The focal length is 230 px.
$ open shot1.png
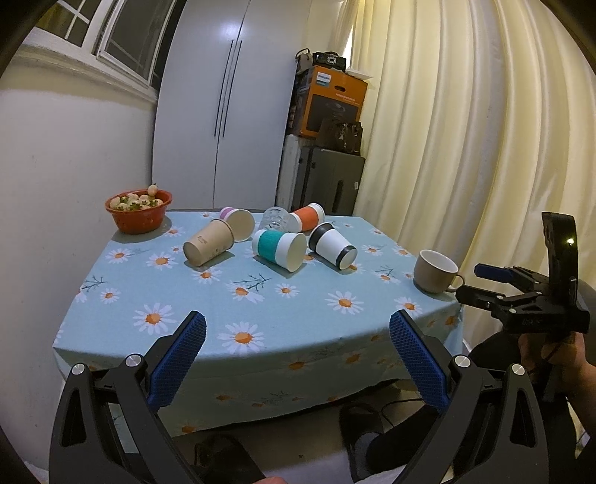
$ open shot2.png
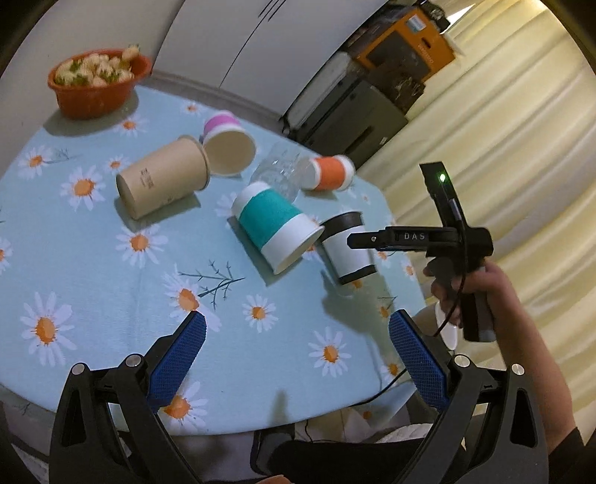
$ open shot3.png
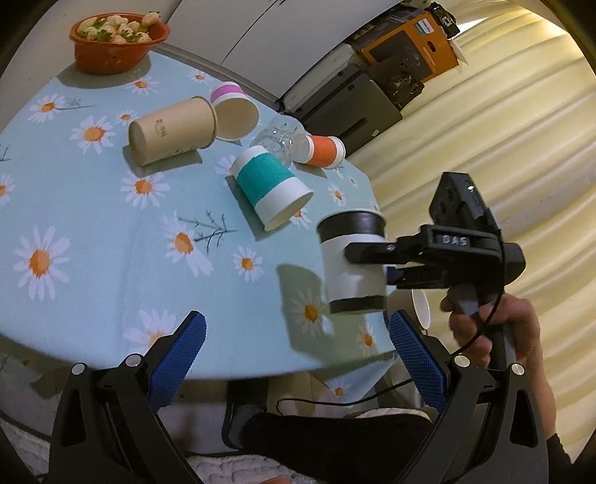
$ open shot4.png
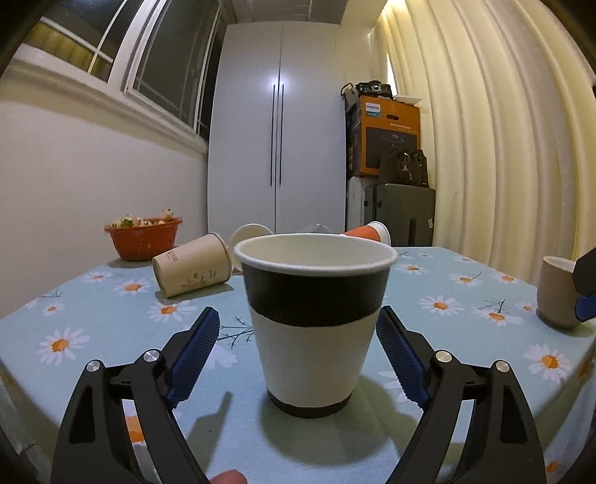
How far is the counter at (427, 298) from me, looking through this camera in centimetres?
25.1
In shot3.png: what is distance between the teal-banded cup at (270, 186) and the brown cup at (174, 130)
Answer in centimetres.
12.4
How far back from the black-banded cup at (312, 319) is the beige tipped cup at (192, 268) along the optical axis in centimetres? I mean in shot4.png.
16.6
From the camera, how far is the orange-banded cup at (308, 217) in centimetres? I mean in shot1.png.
59.8
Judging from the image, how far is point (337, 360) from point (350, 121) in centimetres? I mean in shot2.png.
113.5
